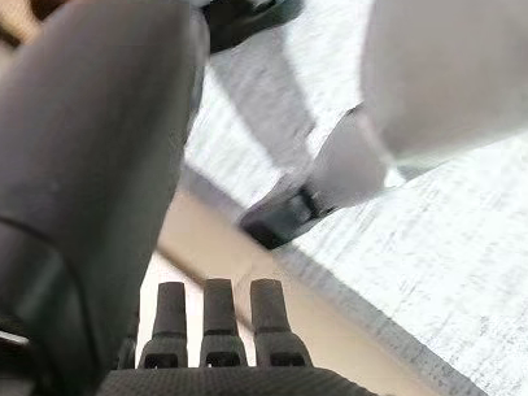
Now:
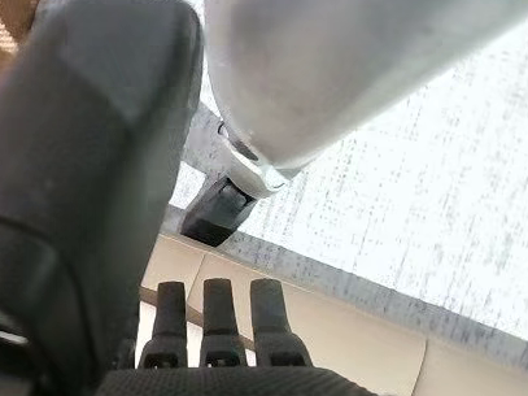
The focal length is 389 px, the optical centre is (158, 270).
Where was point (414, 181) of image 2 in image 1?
[484, 248]
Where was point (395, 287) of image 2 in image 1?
[427, 345]
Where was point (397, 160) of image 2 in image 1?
[474, 223]
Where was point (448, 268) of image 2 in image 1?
[487, 343]
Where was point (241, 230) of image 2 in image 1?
[295, 243]
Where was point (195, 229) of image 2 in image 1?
[252, 228]
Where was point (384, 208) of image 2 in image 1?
[444, 266]
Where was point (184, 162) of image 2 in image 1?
[264, 160]
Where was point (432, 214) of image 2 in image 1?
[490, 287]
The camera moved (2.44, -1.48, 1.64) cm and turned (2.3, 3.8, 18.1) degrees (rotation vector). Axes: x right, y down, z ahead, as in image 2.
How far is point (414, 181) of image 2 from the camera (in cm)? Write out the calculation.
Match in image 1: (484, 248)
Lens distortion: small
Without the rotation = (484, 248) rotated by (-2.3, -3.8, -18.1) degrees = (422, 173)
Parallax in x = 422 - 414 = 8 px, too small to triangulate
Estimated depth ≈ 61.2 cm
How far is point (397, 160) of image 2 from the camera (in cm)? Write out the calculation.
Match in image 1: (474, 223)
Lens distortion: small
Without the rotation = (474, 223) rotated by (-2.3, -3.8, -18.1) degrees = (406, 154)
Parallax in x = 406 - 397 = 9 px, too small to triangulate
Estimated depth ≈ 61.4 cm
